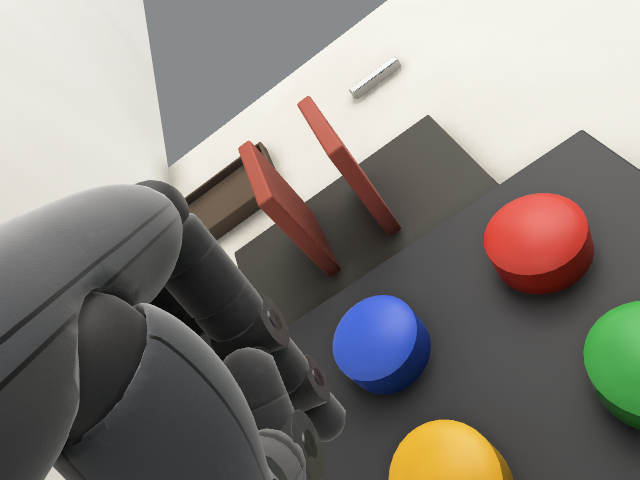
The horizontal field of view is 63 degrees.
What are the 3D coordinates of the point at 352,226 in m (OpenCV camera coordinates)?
(0.027, -0.011, 0.430)

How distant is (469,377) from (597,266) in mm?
94

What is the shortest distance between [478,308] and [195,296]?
0.709 ft

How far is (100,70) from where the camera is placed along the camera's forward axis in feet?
2.307

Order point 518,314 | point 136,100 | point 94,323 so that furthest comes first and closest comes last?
1. point 136,100
2. point 518,314
3. point 94,323

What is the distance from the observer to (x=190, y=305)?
141 millimetres

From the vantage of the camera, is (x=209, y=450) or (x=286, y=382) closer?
(x=209, y=450)

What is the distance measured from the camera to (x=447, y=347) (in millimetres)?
307

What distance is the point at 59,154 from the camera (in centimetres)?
47.0

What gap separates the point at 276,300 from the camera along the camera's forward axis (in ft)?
1.402

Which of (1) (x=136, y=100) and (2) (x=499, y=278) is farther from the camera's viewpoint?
(1) (x=136, y=100)

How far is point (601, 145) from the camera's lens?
1.083ft

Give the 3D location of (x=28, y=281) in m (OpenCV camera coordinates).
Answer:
(-0.041, 0.006, 0.073)

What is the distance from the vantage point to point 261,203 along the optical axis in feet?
1.134

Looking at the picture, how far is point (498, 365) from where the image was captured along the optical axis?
28.5cm

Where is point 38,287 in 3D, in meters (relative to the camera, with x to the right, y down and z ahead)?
(-0.040, 0.007, 0.074)

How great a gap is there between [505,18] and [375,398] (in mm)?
397

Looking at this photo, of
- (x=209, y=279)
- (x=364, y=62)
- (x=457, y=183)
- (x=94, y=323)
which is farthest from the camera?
(x=364, y=62)

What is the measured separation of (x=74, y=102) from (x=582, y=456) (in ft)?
1.857

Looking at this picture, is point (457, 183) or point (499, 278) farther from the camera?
point (457, 183)

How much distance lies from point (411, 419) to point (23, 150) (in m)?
0.365

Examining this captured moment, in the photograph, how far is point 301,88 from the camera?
0.639m

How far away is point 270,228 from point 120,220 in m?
0.383
